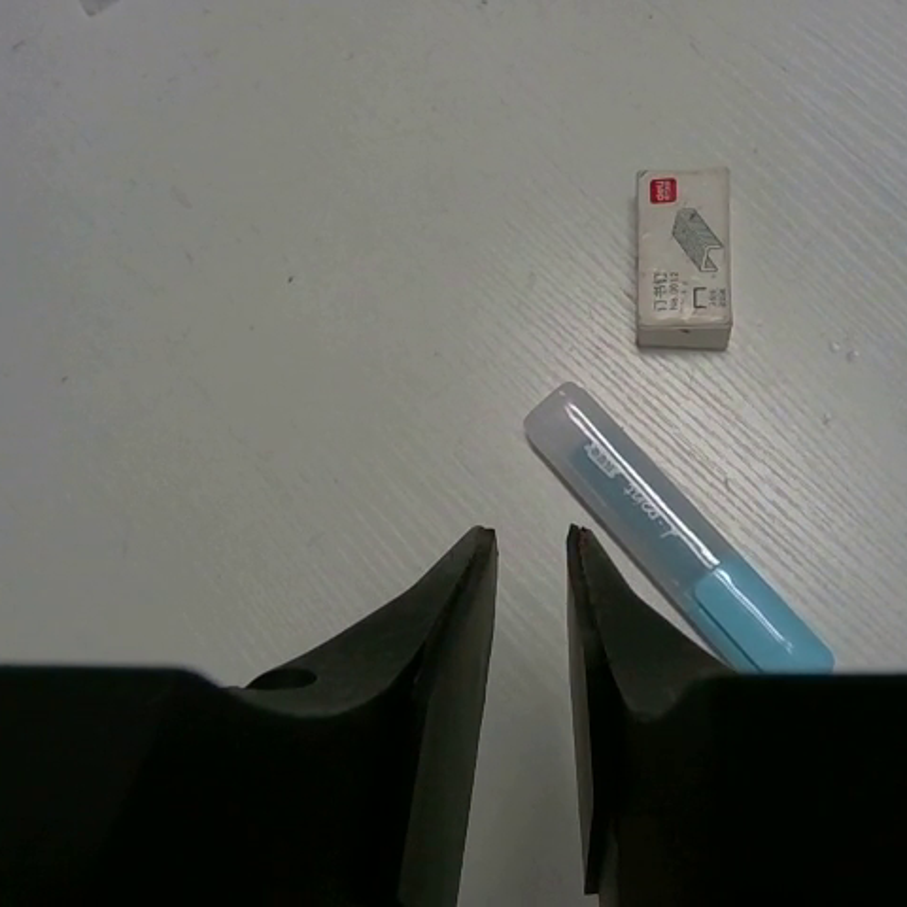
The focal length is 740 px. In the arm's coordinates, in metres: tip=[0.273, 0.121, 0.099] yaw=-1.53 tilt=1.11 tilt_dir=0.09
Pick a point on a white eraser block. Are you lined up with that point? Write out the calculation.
White eraser block: pixel (684, 303)
Where the gripper would land, going straight down: (566, 576)
Gap right in the picture ~ 0.037 m
Gap up in the picture ~ 0.083 m
Picture right, in the arm's axes = (cos(yaw), sin(yaw)) = (cos(-1.53), sin(-1.53)) = (0.041, -0.999)
Picture up, in the arm's axes = (-sin(yaw), cos(yaw)) = (0.999, 0.041)
Move = gap right * picture right + gap up * picture up = 0.037 * (0.041, -0.999) + 0.083 * (0.999, 0.041) = (0.084, -0.034) m
Target = tip + move = (0.273, 0.121) + (0.084, -0.034) = (0.357, 0.087) m
Distance to move = sqrt(0.084**2 + (-0.034)**2) = 0.091 m
Lined up (within 0.02 m)? 0.091 >= 0.02, so no
